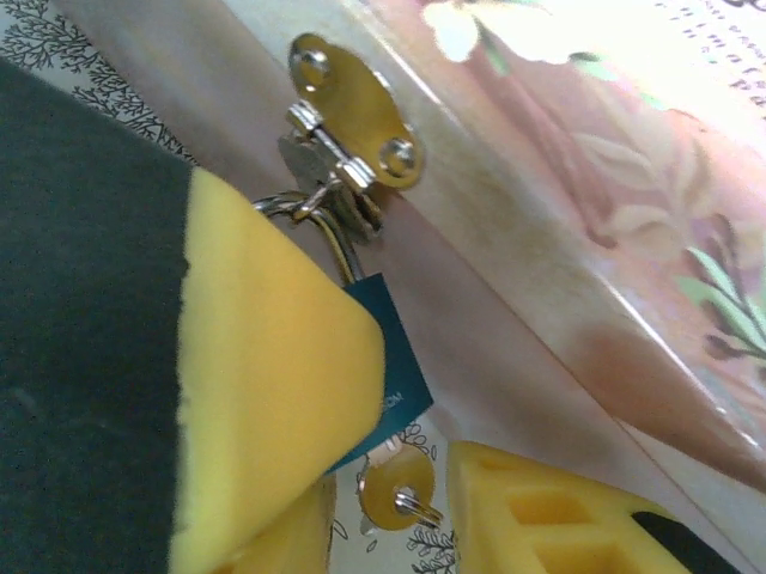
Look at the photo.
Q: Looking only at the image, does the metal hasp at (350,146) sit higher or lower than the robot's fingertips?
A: higher
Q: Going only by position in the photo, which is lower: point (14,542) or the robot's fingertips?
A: point (14,542)
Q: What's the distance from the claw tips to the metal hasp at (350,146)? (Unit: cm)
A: 6.3 cm
